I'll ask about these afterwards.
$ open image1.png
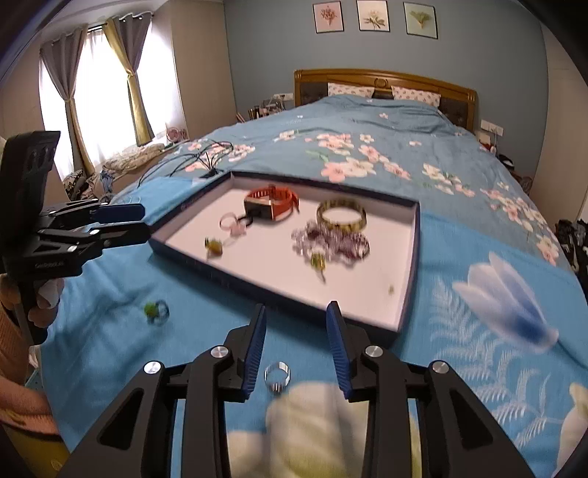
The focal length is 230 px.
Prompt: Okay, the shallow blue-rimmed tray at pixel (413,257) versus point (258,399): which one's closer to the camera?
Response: Point (258,399).

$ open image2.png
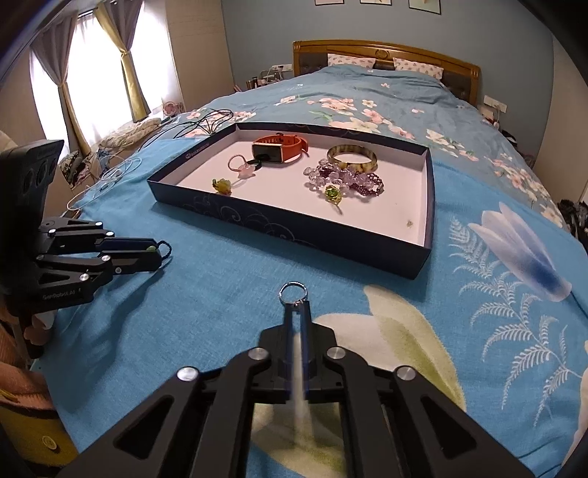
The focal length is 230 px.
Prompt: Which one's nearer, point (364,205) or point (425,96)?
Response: Point (364,205).

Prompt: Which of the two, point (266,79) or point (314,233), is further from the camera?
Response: Point (266,79).

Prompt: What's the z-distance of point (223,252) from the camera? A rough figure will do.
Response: About 18 cm.

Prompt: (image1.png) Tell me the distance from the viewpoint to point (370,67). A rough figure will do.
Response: About 149 cm.

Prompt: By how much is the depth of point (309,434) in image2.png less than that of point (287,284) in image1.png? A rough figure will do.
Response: 12 cm.

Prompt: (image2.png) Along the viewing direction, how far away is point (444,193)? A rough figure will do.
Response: About 20 cm.

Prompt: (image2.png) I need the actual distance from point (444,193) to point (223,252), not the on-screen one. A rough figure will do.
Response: About 24 cm.

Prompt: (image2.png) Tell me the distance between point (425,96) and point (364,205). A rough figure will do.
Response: About 155 cm.

